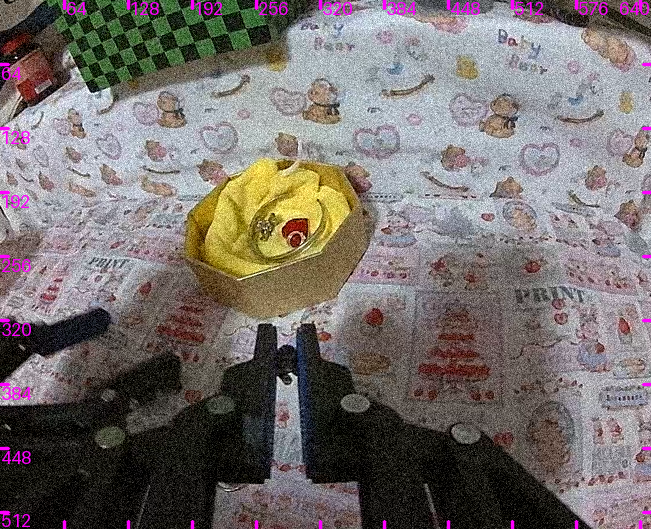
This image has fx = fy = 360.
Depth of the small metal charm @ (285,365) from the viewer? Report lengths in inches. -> approx. 4.5in
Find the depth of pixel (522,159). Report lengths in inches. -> approx. 9.4in
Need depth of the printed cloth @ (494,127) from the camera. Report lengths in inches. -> approx. 8.9in
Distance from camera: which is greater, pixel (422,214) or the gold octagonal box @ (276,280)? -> pixel (422,214)
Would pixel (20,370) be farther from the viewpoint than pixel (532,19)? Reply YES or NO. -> YES
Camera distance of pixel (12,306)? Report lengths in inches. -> approx. 10.8in
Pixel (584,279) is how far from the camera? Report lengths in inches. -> approx. 7.8in
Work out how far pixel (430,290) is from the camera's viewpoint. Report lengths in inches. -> approx. 8.7in
